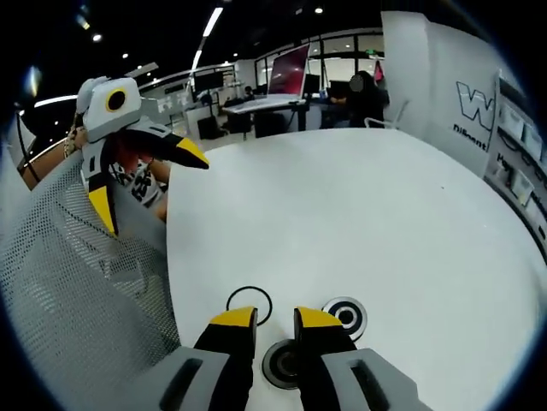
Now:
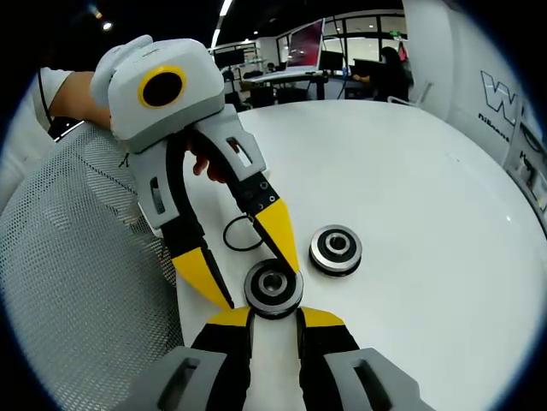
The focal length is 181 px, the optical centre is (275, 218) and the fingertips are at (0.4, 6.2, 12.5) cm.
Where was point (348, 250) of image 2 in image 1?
[355, 323]
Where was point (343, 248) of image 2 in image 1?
[351, 322]
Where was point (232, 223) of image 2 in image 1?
[236, 292]
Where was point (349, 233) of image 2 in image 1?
[355, 303]
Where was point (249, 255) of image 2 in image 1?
[264, 332]
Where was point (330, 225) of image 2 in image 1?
[338, 297]
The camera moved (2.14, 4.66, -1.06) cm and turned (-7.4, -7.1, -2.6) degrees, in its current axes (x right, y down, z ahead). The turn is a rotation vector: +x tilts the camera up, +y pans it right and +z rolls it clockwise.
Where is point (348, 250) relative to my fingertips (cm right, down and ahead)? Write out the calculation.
Same point in image 1: (355, 323)
Lens distortion: too large to triangulate
Estimated depth: about 13.1 cm
Right of the camera: about 5.6 cm
Down from the camera: about 2.5 cm
Offset = (right, down, depth) - fingertips = (5.6, 2.5, 13.1) - (0.4, 6.2, 12.5) = (5.2, -3.7, 0.6) cm
Would closing now pinch that exact spot? no
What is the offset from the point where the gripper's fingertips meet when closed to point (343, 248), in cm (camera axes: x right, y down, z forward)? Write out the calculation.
Same point in image 1: (351, 322)
Lens distortion: too large to triangulate
Estimated depth: about 13.3 cm
Right of the camera: about 5.2 cm
Down from the camera: about 2.3 cm
Offset = (right, down, depth) - fingertips = (5.2, 2.3, 13.3) - (0.4, 6.2, 12.5) = (4.8, -3.9, 0.8) cm
Would closing now pinch that exact spot? no
